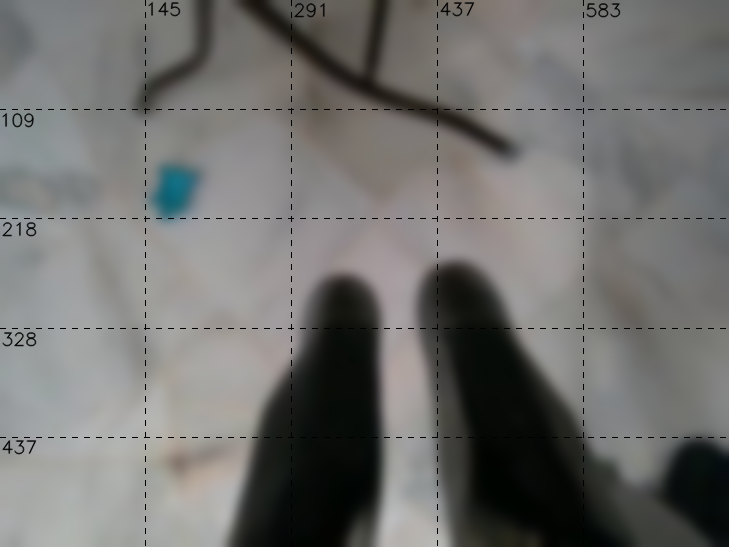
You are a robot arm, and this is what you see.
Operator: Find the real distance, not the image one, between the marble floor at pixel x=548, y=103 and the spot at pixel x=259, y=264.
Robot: My estimate is 50 cm.
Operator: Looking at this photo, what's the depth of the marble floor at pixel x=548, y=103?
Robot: Its depth is about 70 cm.
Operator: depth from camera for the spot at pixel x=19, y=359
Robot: About 86 cm from the camera.
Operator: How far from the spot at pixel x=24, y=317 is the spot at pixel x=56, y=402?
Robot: My estimate is 17 cm.
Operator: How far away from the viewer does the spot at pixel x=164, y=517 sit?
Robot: Approximately 76 cm.
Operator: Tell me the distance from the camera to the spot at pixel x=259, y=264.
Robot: Looks like 76 cm.
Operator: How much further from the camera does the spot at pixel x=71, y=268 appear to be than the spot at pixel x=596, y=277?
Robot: That's about 20 cm.
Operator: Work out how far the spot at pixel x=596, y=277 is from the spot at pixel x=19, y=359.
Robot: It's about 97 cm.
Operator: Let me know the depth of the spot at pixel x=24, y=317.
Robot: I'd estimate 86 cm.
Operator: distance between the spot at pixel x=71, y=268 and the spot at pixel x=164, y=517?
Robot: I'd say 46 cm.
